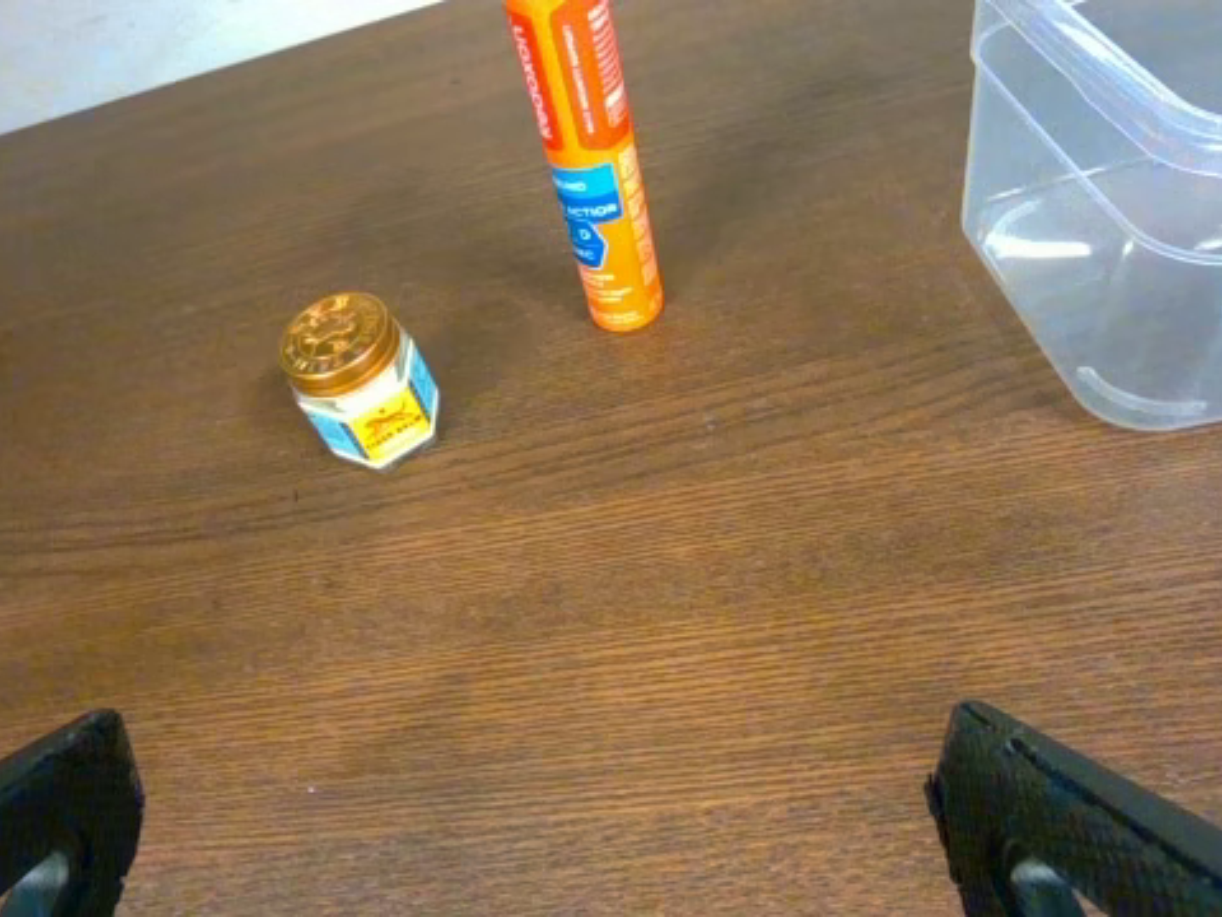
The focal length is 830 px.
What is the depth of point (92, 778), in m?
0.087
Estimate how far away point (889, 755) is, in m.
0.195
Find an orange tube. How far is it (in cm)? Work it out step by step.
Location: (579, 105)
Edge pixels: (553, 168), (636, 152)
Size in pixels = √((636 − 553)² + (168 − 152)²) = 85 px
Real size ≈ 2.6 cm
Distance from the camera = focal length × real size ÷ size in pixels = 830 × 2.6 ÷ 85 = 25.4 cm
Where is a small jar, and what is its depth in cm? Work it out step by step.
Location: (352, 360)
Edge pixels: (320, 301), (400, 460)
Size in pixels = √((400 − 320)² + (460 − 301)²) = 178 px
Real size ≈ 6.0 cm
Distance from the camera = focal length × real size ÷ size in pixels = 830 × 6.0 ÷ 178 = 28.0 cm
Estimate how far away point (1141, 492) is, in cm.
21.9
